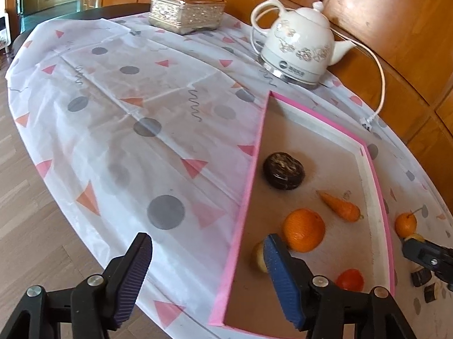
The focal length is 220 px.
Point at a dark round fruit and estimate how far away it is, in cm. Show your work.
Position in the image: (283, 172)
Opposite edges: (264, 160), (301, 183)
Apparent size = sqrt((301 - 264)^2 + (183 - 160)^2) = 44 px
Physical size: about 4.4 cm
Distance = focal length * physical size / apparent size = 220 * 4.4 / 44 = 22.0 cm
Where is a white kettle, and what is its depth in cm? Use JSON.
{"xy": [299, 46], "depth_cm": 35.1}
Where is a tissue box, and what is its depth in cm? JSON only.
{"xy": [181, 12], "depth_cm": 39.5}
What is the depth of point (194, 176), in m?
0.208
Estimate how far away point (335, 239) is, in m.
0.204
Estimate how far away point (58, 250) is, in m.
0.574
